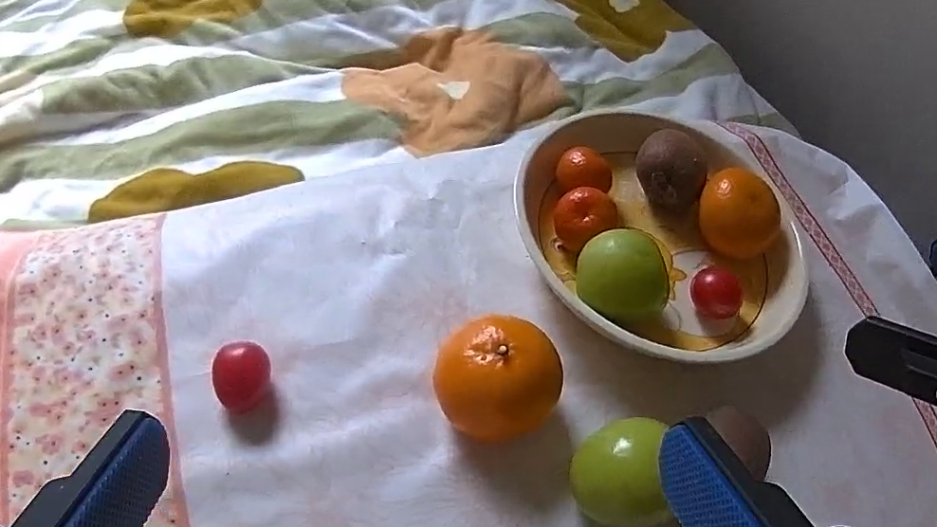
If the image centre were the origin and the x-axis pointed left, would the red tomato located at (242, 367)'s x value be positive or negative?
1. negative
2. positive
Answer: 2. positive
If a robot asked for the rightmost of the red tomato located at (242, 367) and the green apple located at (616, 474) picked the red tomato located at (242, 367), did it make a mistake?
1. yes
2. no
Answer: 1. yes
If a crop mistakenly cut the green apple out of the photo, which half was kept, right or left?
1. right
2. left
Answer: 2. left
